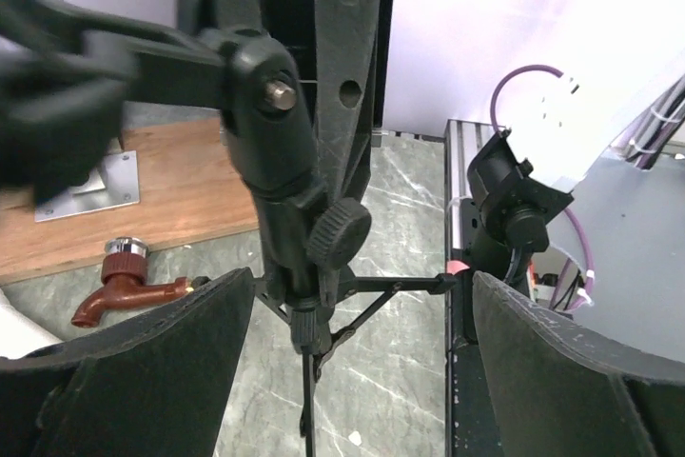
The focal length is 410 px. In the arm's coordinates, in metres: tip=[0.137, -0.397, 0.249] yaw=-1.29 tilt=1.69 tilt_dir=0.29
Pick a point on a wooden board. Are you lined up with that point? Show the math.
Wooden board: at (196, 207)
Going straight down, the gripper lands: below the picture
Gap right in the picture ~ -0.185 m
Gap up in the picture ~ 0.254 m
Picture right, in the arm's axes = (cos(yaw), sin(yaw)) = (cos(-1.29), sin(-1.29)) = (0.277, -0.961)
Picture up, in the arm's axes = (-sin(yaw), cos(yaw)) = (0.961, 0.277)
Move = gap right * picture right + gap up * picture up = -0.185 * (0.277, -0.961) + 0.254 * (0.961, 0.277) = (0.193, 0.248) m
New position = tip + move = (0.137, -0.397) + (0.193, 0.248) = (0.330, -0.149) m
Distance to move = sqrt(0.193**2 + 0.248**2) = 0.314 m
Lined up (within 0.02 m)? 0.314 >= 0.02, so no
